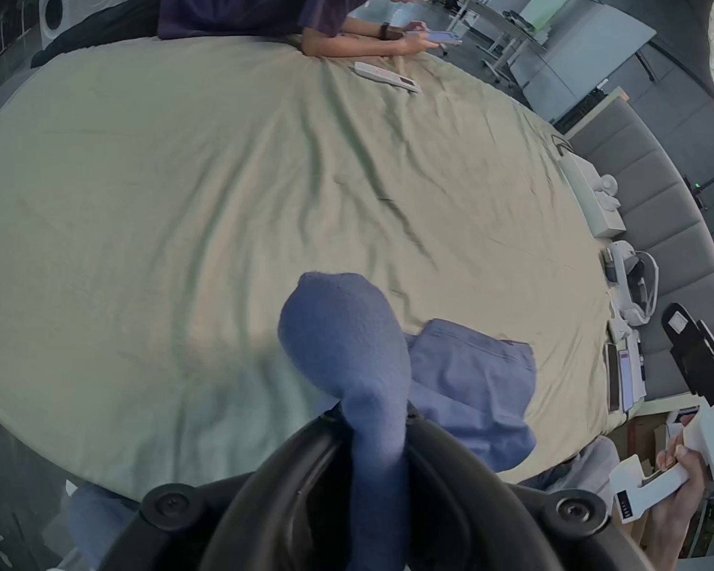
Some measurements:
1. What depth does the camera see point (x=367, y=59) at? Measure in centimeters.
51 centimetres
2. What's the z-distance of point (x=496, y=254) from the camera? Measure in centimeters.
39 centimetres
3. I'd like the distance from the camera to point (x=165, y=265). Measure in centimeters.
23 centimetres
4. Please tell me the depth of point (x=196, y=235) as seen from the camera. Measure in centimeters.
25 centimetres
